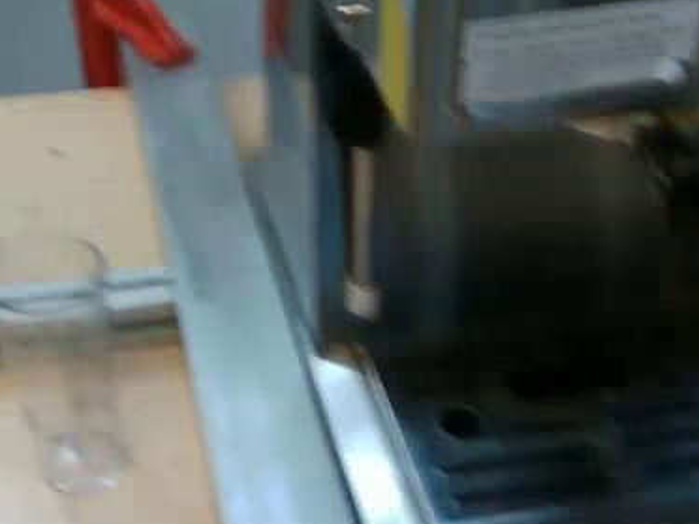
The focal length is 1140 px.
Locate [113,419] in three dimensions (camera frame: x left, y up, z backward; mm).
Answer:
(105, -70, -498)

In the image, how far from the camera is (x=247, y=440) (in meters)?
0.468

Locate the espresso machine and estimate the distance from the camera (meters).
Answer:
(512, 158), 0.468 meters

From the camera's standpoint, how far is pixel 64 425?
1.572 ft

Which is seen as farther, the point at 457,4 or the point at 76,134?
the point at 76,134

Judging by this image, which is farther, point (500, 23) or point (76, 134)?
point (76, 134)

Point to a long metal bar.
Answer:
(232,363)

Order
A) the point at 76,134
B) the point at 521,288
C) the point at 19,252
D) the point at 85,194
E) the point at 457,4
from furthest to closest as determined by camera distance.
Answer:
the point at 76,134 → the point at 85,194 → the point at 521,288 → the point at 19,252 → the point at 457,4

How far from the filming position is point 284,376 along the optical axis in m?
0.501

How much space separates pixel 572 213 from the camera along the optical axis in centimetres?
49.6

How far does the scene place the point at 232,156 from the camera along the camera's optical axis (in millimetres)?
643

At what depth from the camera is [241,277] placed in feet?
1.830

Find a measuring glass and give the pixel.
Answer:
[55,355]

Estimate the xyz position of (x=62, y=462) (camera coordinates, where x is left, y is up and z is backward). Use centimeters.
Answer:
(12.7, -8.9, -49.4)

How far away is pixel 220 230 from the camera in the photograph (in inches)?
23.15

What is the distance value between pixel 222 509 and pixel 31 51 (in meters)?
0.696

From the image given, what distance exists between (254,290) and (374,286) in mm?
85

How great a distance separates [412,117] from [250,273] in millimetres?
246

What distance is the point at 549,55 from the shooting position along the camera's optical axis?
0.321 m

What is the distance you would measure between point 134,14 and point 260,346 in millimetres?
346
